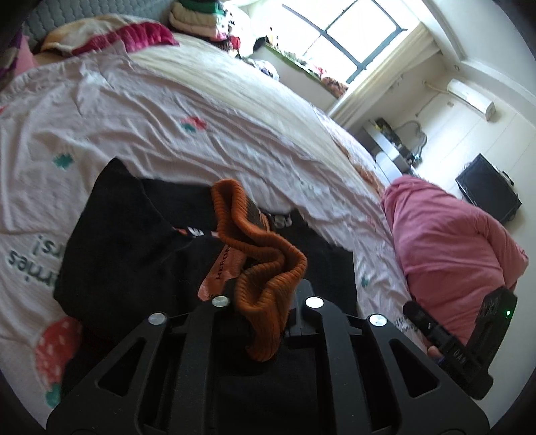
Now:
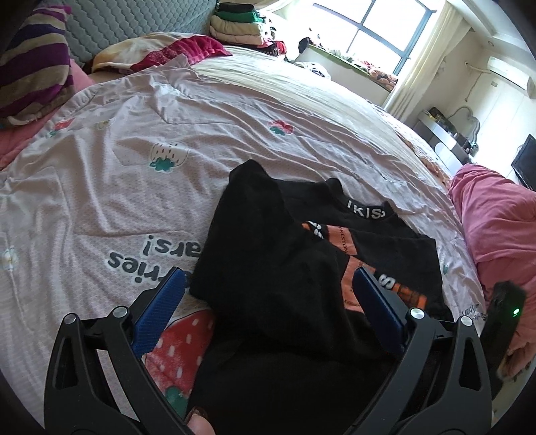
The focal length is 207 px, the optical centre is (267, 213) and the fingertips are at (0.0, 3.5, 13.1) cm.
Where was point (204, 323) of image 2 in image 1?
[73, 327]
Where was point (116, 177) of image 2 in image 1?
[24, 173]
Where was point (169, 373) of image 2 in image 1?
[50, 370]
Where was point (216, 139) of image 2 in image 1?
[119, 134]
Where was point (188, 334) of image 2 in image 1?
[61, 335]
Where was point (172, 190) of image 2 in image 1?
[65, 189]
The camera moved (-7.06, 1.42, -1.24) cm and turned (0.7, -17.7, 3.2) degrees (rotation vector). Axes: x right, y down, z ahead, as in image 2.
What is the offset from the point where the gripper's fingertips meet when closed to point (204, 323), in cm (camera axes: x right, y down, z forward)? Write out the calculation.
In image 1: (73, 327)
Lens distortion: too large to triangulate
Estimated depth ≈ 15.0 cm
Right of the camera ≈ -5.3 cm
Down from the camera ≈ 9.2 cm
From the fingertips = (right, down, depth) − fingertips = (-5.3, 9.2, 15.0) − (0.0, 3.5, 13.1) = (-5.3, 5.7, 1.9) cm
Between the fingers? no
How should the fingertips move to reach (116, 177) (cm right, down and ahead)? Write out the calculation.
In image 1: (24, 173)
Lens distortion: too large to triangulate
Estimated depth ≈ 22.0 cm
Right of the camera ≈ -20.3 cm
Down from the camera ≈ -4.8 cm
From the fingertips = (right, down, depth) − fingertips = (-20.3, -4.8, 22.0) − (0.0, 3.5, 13.1) = (-20.3, -8.3, 8.9) cm
Between the fingers? no
